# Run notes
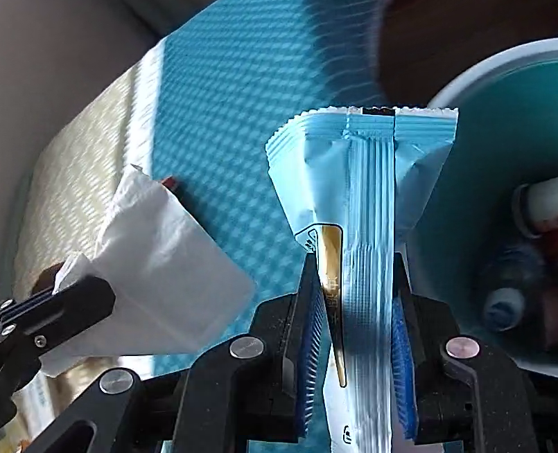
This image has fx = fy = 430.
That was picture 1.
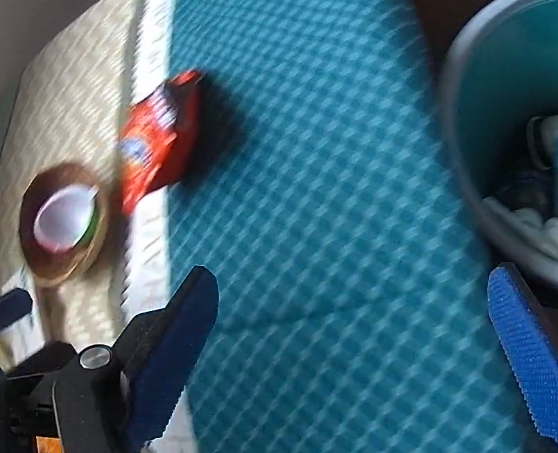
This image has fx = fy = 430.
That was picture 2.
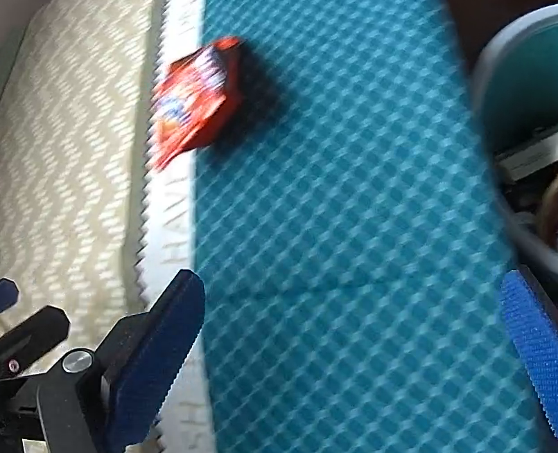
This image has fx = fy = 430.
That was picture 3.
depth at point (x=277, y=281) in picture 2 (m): 0.23
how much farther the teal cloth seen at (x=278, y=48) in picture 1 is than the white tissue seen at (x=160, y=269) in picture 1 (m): 0.16
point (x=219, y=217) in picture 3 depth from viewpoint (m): 0.27
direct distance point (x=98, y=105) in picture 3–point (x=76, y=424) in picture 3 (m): 0.35
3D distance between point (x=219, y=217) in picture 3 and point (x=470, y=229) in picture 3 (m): 0.15
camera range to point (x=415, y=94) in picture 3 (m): 0.23
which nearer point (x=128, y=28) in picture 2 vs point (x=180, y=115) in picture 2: point (x=180, y=115) in picture 2
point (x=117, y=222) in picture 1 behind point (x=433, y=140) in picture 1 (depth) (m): 0.06
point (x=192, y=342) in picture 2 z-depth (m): 0.10
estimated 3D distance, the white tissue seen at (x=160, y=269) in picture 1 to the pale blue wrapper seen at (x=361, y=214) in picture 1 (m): 0.10
